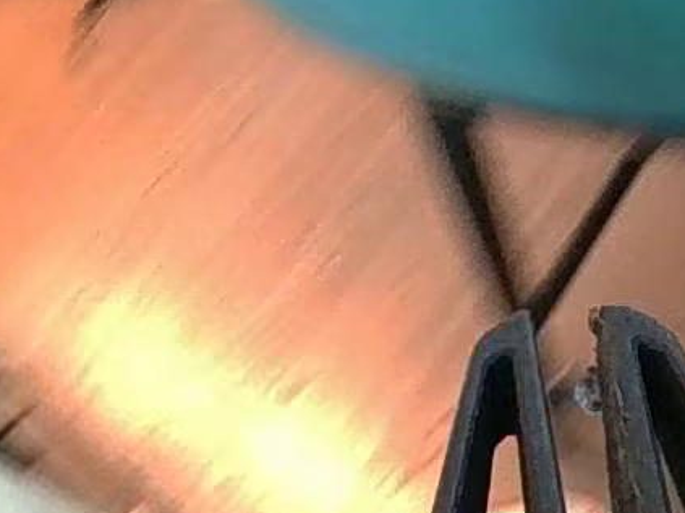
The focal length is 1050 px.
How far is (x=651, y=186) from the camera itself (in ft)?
3.930

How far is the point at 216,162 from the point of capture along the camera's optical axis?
5.480ft

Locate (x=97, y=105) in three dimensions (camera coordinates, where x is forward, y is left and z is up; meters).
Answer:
(1.972, 0.421, 0.260)

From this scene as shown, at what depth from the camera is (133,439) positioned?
1358 mm

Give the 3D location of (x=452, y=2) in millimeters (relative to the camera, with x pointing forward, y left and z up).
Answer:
(387, -41, 91)

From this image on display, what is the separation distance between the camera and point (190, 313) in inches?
57.75

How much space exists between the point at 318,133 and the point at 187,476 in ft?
1.863

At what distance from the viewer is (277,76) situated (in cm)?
174.5

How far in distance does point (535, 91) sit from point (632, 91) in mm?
43

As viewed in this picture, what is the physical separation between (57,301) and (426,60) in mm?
1292

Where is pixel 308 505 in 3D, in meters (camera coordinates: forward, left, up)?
(1.146, 0.036, -0.274)

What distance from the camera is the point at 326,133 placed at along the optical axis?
62.19 inches

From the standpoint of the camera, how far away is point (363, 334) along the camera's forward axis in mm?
1273

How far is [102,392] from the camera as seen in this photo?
4.771ft

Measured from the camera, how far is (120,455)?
53.30 inches

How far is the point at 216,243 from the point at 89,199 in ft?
1.117

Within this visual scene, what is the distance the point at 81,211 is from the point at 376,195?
571 mm
